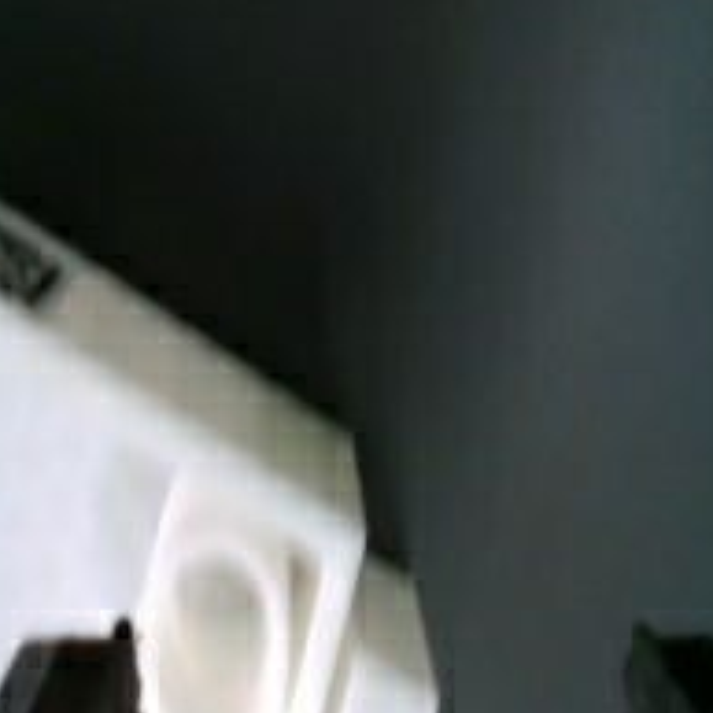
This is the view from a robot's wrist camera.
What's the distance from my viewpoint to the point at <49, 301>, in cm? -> 12
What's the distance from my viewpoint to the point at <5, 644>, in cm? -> 15
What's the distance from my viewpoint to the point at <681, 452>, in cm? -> 17
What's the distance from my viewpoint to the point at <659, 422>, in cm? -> 16
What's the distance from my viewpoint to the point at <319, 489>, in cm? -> 13
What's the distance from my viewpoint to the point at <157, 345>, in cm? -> 13
